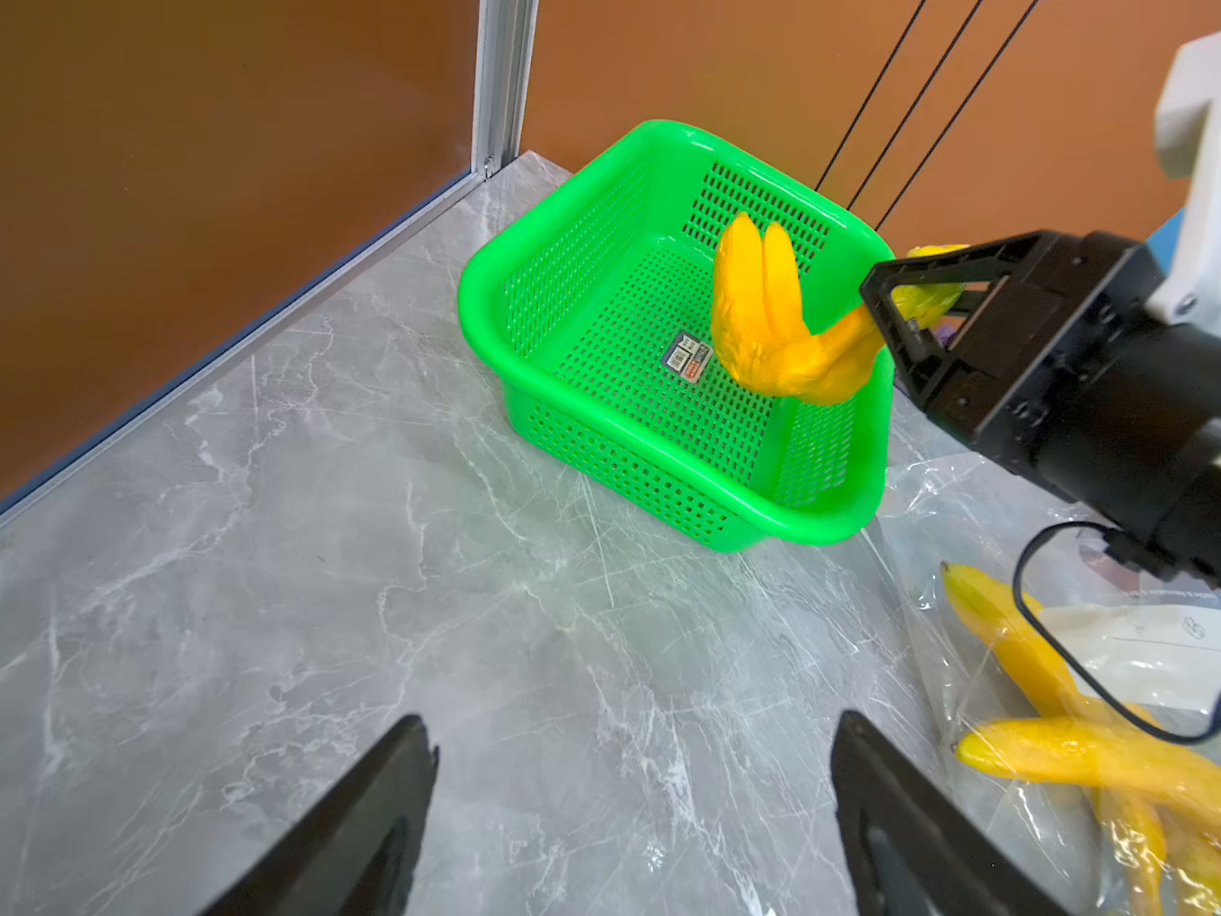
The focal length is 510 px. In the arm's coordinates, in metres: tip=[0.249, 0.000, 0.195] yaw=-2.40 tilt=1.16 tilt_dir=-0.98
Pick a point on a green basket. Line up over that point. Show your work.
Green basket: at (581, 294)
Going straight down, the gripper lands at: (504, 821)
Offset right in the picture: about 0.008 m
Offset up in the picture: about 0.339 m
Picture right, in the arm's axes = (cos(yaw), sin(yaw)) = (cos(-2.40), sin(-2.40)) = (-0.737, -0.675)
Picture up, in the arm's axes = (-sin(yaw), cos(yaw)) = (0.675, -0.737)
Move = offset right * picture right + offset up * picture up = 0.008 * (-0.737, -0.675) + 0.339 * (0.675, -0.737) = (0.223, -0.255) m
New position = tip + move = (0.249, 0.000) + (0.223, -0.255) = (0.472, -0.255) m
Distance to move = sqrt(0.223^2 + (-0.255)^2) = 0.339 m
Lined up before the move (within 0.02 m)? 0.339 >= 0.02, so no
